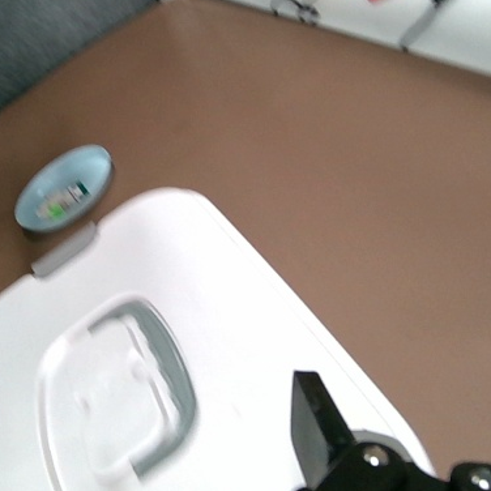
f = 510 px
<question>I need the approach-axis distance from the fingertips to the box lid at (192, 378). Roughly is fine.</question>
<answer>11 cm</answer>
<question>distance left right from fingers to the box lid at (192, 378)? Roughly is fine.</question>
<answer>right by 2 cm</answer>
